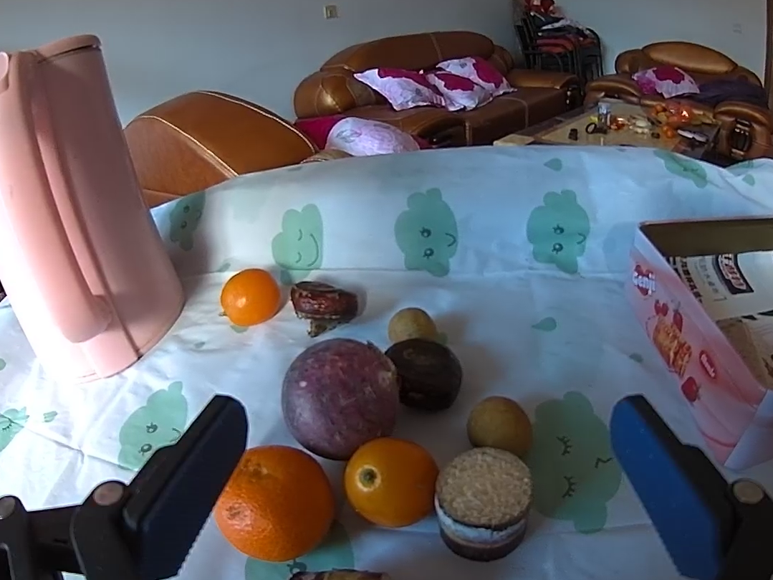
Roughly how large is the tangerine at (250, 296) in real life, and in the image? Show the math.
True size: about 3.7 cm
Endpoints: (243, 269), (258, 325)
Apparent size = sqrt((258 - 243)^2 + (325 - 269)^2) = 58 px
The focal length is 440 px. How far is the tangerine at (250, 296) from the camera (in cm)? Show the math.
Distance = focal length * true size / apparent size = 440 * 3.7 / 58 = 28.1 cm
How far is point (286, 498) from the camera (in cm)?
13.3
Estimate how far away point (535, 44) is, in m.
3.638
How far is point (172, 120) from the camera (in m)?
1.054
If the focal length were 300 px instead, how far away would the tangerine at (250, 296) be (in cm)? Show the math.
Distance = focal length * true size / apparent size = 300 * 3.7 / 58 = 19.1 cm
